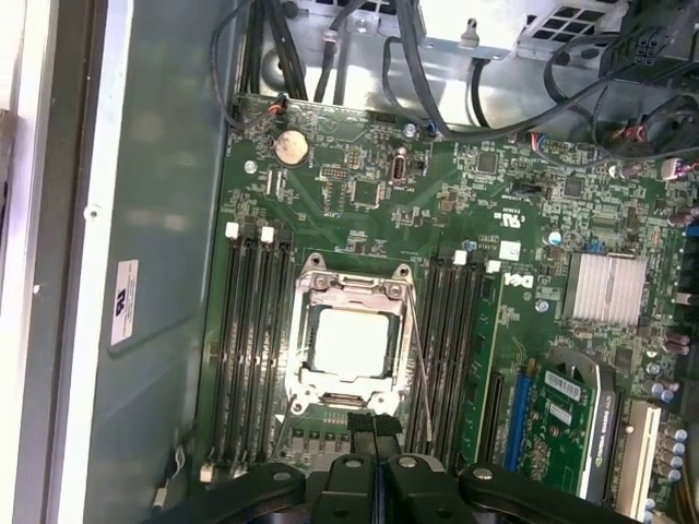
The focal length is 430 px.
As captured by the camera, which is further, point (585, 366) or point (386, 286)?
point (386, 286)

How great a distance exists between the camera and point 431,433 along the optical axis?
28.2cm

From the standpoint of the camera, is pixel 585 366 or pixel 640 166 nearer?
pixel 585 366

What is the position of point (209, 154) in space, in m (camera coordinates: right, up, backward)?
(-0.079, 0.064, -0.244)

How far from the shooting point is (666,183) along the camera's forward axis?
0.930ft

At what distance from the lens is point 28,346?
11.9 centimetres

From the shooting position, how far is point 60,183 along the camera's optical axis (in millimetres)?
118

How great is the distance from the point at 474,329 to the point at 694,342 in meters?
0.151

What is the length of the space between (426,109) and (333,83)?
0.082 metres

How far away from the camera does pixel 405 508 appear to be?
0.313ft

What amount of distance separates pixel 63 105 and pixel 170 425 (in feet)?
0.620

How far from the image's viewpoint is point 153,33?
0.149 m

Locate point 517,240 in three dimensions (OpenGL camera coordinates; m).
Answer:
(0.109, 0.017, -0.280)

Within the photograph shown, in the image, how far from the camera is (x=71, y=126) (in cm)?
11.7

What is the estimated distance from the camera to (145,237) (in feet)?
0.559

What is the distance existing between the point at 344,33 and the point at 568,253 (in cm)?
20.6

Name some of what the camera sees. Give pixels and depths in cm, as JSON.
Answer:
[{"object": "cpu", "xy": [350, 342], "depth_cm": 26.9}, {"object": "green board", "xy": [360, 197], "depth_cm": 27.3}]

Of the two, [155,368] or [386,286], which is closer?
[155,368]
